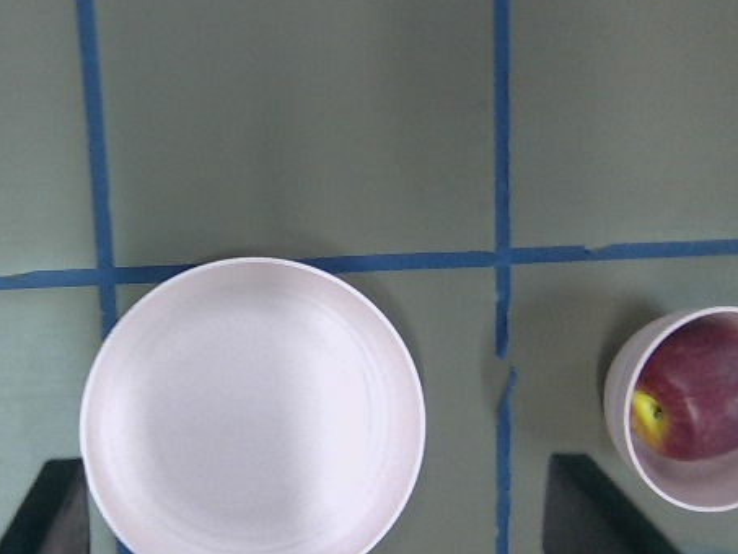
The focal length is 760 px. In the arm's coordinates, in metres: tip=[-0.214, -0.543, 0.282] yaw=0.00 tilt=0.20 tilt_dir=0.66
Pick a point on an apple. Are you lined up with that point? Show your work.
Apple: pixel (699, 393)
Going straight down, the gripper lands at: (211, 320)
Error right in the image ~ 0.276 m
Error up in the image ~ -0.046 m
Image right, in the arm's axes = (cos(yaw), sin(yaw)) = (cos(0.00), sin(0.00)) = (1.000, 0.000)
Image up, in the arm's axes = (-sin(yaw), cos(yaw)) = (0.000, 1.000)
Move = error right * image right + error up * image up = 0.276 * (1.000, 0.000) + (-0.046) * (0.000, 1.000) = (0.276, -0.046) m
Goal = tip + move = (-0.214, -0.543) + (0.276, -0.046) = (0.062, -0.589) m
Length of the move = sqrt(0.276**2 + (-0.046)**2) = 0.280 m
Lined up (within 0.02 m)? 0.280 >= 0.02, so no
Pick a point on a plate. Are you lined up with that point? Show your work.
Plate: pixel (254, 424)
Going straight down, the gripper lands at: (211, 320)
Error right in the image ~ 0.025 m
Error up in the image ~ -0.064 m
Image right, in the arm's axes = (cos(yaw), sin(yaw)) = (cos(0.00), sin(0.00)) = (1.000, 0.000)
Image up, in the arm's axes = (-sin(yaw), cos(yaw)) = (0.000, 1.000)
Move = error right * image right + error up * image up = 0.025 * (1.000, 0.000) + (-0.064) * (0.000, 1.000) = (0.025, -0.064) m
Goal = tip + move = (-0.214, -0.543) + (0.025, -0.064) = (-0.189, -0.607) m
Length of the move = sqrt(0.025**2 + (-0.064)**2) = 0.069 m
Lined up (within 0.02 m)? 0.069 >= 0.02, so no
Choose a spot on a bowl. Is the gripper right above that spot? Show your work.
Bowl: pixel (729, 481)
Going straight down, the gripper lands at: (211, 320)
Error right in the image ~ 0.312 m
Error up in the image ~ -0.106 m
Image right, in the arm's axes = (cos(yaw), sin(yaw)) = (cos(0.00), sin(0.00)) = (1.000, 0.000)
Image up, in the arm's axes = (-sin(yaw), cos(yaw)) = (0.000, 1.000)
Move = error right * image right + error up * image up = 0.312 * (1.000, 0.000) + (-0.106) * (0.000, 1.000) = (0.312, -0.106) m
Goal = tip + move = (-0.214, -0.543) + (0.312, -0.106) = (0.098, -0.649) m
Length of the move = sqrt(0.312**2 + (-0.106)**2) = 0.330 m
Lined up (within 0.02 m)? 0.330 >= 0.02, so no
